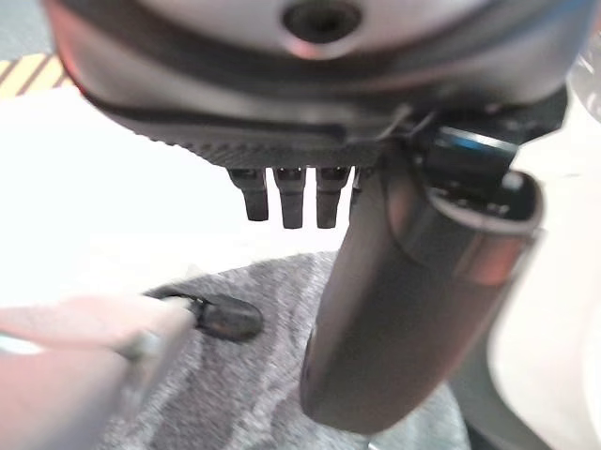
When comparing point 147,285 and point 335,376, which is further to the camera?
point 147,285

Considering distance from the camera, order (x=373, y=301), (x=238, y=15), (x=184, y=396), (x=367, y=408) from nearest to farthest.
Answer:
(x=238, y=15) < (x=373, y=301) < (x=367, y=408) < (x=184, y=396)

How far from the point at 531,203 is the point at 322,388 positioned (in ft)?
0.239

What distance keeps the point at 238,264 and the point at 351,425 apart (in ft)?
1.440

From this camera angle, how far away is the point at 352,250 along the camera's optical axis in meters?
0.070

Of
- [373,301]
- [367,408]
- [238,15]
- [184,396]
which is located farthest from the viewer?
[184,396]

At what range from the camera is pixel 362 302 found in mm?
64

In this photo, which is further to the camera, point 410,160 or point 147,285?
point 147,285

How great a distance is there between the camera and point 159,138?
0.065 m

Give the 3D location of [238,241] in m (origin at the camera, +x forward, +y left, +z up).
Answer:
(0.512, 0.135, -0.007)

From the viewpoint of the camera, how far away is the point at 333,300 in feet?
0.250

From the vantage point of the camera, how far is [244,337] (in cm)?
46.2

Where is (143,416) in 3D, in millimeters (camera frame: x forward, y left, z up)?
(434, 258, -273)

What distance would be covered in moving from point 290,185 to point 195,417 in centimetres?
46.9

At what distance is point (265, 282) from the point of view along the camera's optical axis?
0.509 meters

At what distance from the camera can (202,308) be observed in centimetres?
45.4

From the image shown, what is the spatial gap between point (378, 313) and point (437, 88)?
0.145ft

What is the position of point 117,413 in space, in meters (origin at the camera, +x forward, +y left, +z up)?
(0.191, 0.130, -0.118)

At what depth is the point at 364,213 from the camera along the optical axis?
0.215 ft

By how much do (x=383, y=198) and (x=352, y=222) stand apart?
0.019m

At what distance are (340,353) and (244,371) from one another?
46.2cm

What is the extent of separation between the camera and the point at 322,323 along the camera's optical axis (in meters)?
0.083

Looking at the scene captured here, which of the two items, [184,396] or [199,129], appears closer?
[199,129]
